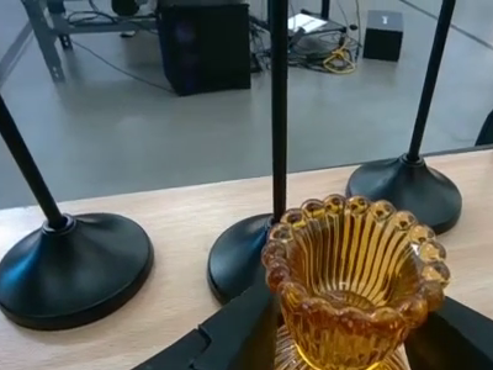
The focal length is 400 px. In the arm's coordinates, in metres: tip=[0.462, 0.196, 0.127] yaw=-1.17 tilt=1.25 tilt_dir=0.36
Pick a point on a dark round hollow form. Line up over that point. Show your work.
Dark round hollow form: at (73, 270)
Going straight down, the gripper lands at: (339, 295)
Error right in the picture ≈ -0.104 m
Error up in the picture ≈ 0.049 m
Picture right, in the arm's axes = (cos(yaw), sin(yaw)) = (cos(-1.17), sin(-1.17)) = (0.390, -0.921)
Picture up, in the arm's axes = (-sin(yaw), cos(yaw)) = (0.921, 0.390)
Move = error right · picture right + error up · picture up = -0.104 · (0.390, -0.921) + 0.049 · (0.921, 0.390) = (0.005, 0.115) m
New position = tip + move = (0.462, 0.196) + (0.005, 0.115) = (0.467, 0.311) m
Length of the move = √(0.005² + 0.115²) = 0.115 m
Already lined up (within 0.02 m)? 0.115 ≥ 0.02, so no
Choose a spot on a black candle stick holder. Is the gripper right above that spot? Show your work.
Black candle stick holder: at (234, 269)
Going straight down, the gripper lands at: (339, 295)
Error right in the picture ≈ -0.035 m
Error up in the picture ≈ 0.061 m
Picture right, in the arm's axes = (cos(yaw), sin(yaw)) = (cos(-1.17), sin(-1.17)) = (0.390, -0.921)
Picture up, in the arm's axes = (-sin(yaw), cos(yaw)) = (0.921, 0.390)
Move = error right · picture right + error up · picture up = -0.035 · (0.390, -0.921) + 0.061 · (0.921, 0.390) = (0.043, 0.056) m
New position = tip + move = (0.462, 0.196) + (0.043, 0.056) = (0.505, 0.252) m
Length of the move = √(0.043² + 0.056²) = 0.071 m
Lined up (within 0.02 m)? 0.071 ≥ 0.02, so no
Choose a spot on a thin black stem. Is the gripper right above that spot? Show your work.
Thin black stem: at (427, 84)
Going straight down, the gripper lands at: (339, 295)
Error right in the picture ≈ 0.059 m
Error up in the picture ≈ 0.156 m
Picture right, in the arm's axes = (cos(yaw), sin(yaw)) = (cos(-1.17), sin(-1.17)) = (0.390, -0.921)
Picture up, in the arm's axes = (-sin(yaw), cos(yaw)) = (0.921, 0.390)
Move = error right · picture right + error up · picture up = 0.059 · (0.390, -0.921) + 0.156 · (0.921, 0.390) = (0.167, 0.007) m
New position = tip + move = (0.462, 0.196) + (0.167, 0.007) = (0.629, 0.203) m
Length of the move = √(0.167² + 0.007²) = 0.167 m
Lined up (within 0.02 m)? 0.167 ≥ 0.02, so no
